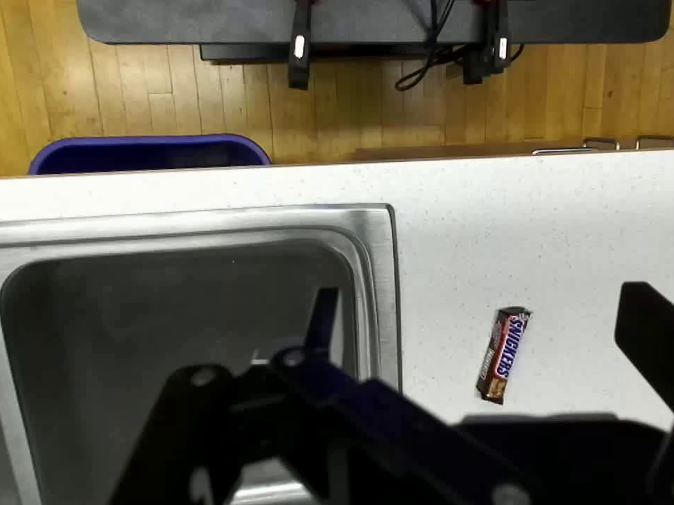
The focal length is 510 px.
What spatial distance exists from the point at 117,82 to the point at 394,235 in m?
1.066

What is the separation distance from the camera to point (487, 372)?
23.32 inches

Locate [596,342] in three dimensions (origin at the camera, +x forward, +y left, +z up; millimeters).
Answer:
(608, -320, -112)

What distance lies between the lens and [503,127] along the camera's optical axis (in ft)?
4.679

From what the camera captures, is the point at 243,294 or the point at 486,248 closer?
the point at 486,248

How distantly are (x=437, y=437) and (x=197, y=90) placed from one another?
139.1 cm

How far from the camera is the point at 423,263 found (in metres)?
0.565

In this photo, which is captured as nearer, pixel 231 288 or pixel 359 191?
pixel 359 191

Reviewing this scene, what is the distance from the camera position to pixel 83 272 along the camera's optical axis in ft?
2.186

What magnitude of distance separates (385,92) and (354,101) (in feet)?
0.286

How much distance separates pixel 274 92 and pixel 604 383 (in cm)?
106.4

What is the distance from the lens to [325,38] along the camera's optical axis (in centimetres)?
59.1

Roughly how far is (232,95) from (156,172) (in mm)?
899

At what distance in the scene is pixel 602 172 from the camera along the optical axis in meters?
0.555

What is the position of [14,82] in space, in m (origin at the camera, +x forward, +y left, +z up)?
(1.316, 0.778, 0.414)

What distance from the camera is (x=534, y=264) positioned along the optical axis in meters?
0.576

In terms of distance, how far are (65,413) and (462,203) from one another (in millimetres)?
556

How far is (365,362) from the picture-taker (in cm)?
58.8

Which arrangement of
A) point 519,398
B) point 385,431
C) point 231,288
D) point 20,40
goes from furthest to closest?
point 20,40, point 231,288, point 519,398, point 385,431

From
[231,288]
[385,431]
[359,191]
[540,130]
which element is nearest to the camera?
[385,431]

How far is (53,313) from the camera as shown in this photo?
0.664m

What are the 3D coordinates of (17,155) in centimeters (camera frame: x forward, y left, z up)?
(135.5, 79.2, 24.3)

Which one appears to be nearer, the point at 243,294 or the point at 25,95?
the point at 243,294
